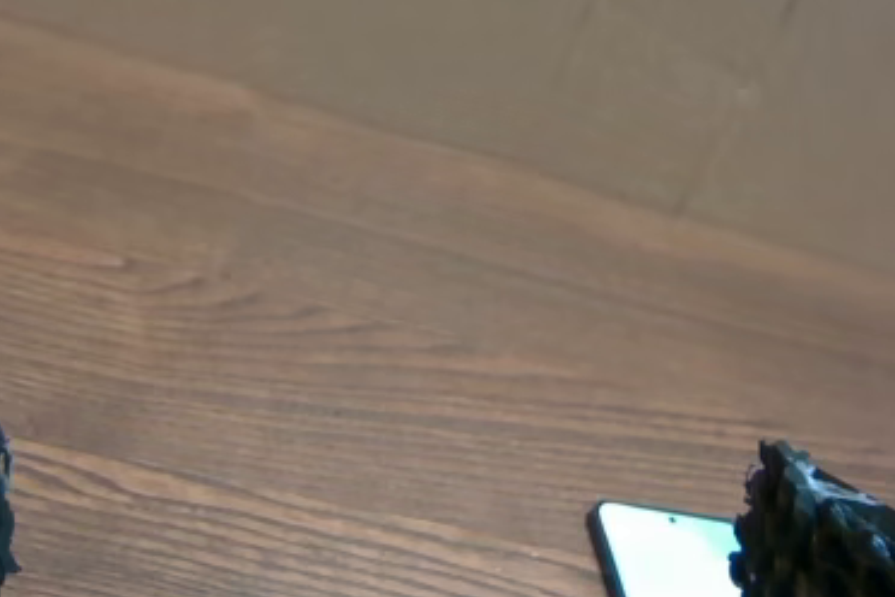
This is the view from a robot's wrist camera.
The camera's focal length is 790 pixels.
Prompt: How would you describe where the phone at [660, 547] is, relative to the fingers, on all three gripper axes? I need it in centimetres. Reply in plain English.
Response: Along the gripper's own axes, the phone at [660, 547] is offset from the fingertips by 11.4 centimeters right, 19.4 centimeters down and 15.9 centimeters forward.

